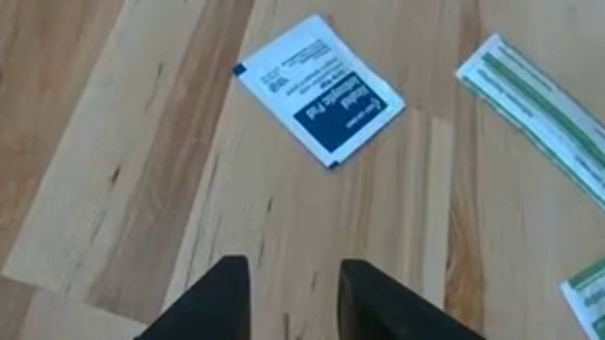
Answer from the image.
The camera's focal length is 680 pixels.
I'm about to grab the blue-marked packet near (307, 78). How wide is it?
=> 0.051 m
